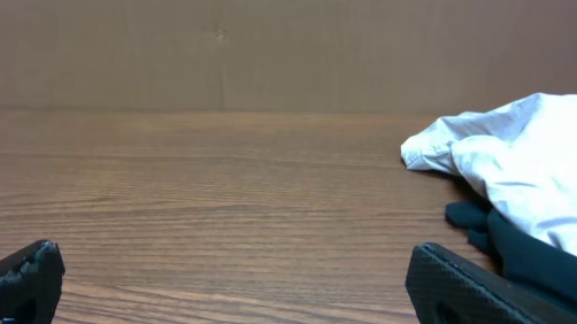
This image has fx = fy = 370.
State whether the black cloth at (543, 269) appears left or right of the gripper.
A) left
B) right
B)
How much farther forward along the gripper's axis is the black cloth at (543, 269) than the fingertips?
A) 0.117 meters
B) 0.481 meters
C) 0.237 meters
A)
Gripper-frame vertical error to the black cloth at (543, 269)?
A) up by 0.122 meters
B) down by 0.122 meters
B)
